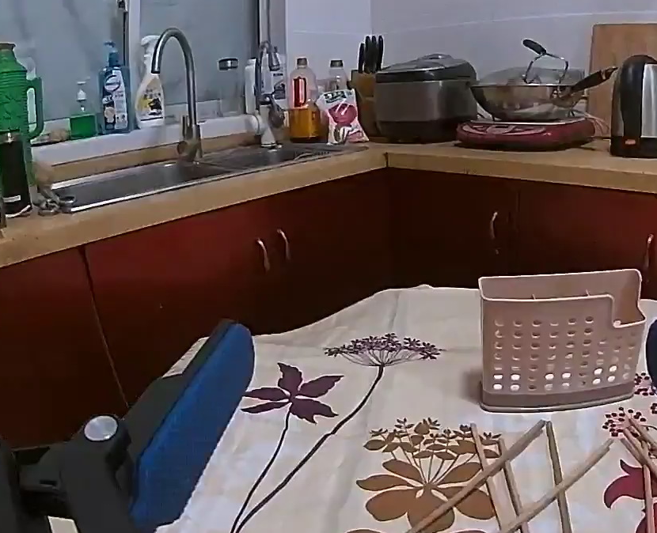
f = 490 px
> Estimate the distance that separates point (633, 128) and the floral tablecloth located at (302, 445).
36.1 inches
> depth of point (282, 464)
19.3 inches
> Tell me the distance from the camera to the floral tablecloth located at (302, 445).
20.4 inches
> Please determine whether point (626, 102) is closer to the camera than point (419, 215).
Yes
